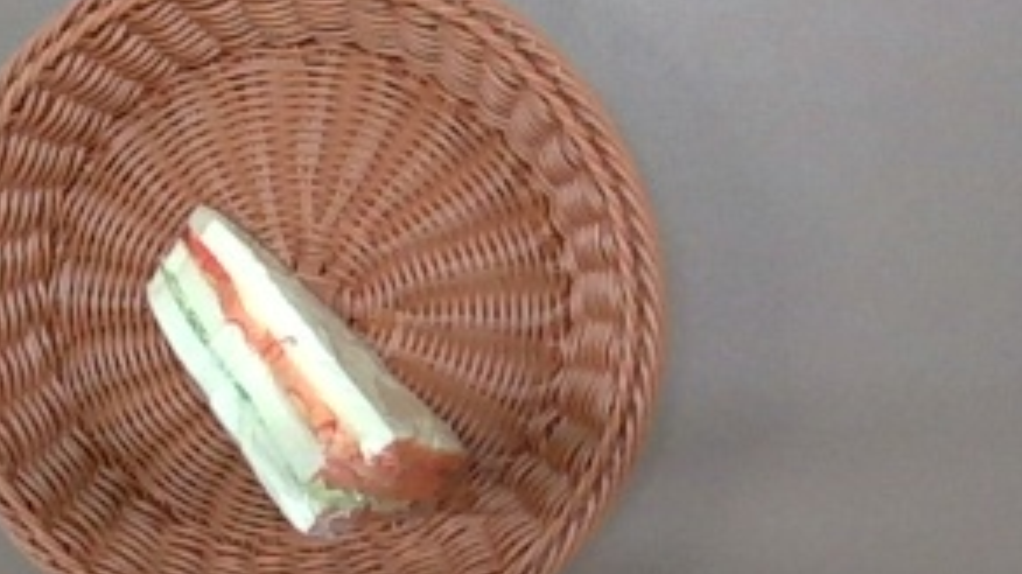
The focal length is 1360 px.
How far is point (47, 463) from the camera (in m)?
0.574
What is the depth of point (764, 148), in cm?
57.4
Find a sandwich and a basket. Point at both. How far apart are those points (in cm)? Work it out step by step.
Sandwich: pixel (292, 372), depth ≈ 50.0 cm
Basket: pixel (50, 113), depth ≈ 54.1 cm
Gap across the image ≈ 14.6 cm
Depth gap = 54.1 - 50.0 = 4.1 cm
Total distance = √(gap across the image² + depth gap²) = √(14.6² + 4.1²) = 15.2 cm
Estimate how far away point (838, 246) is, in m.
0.581
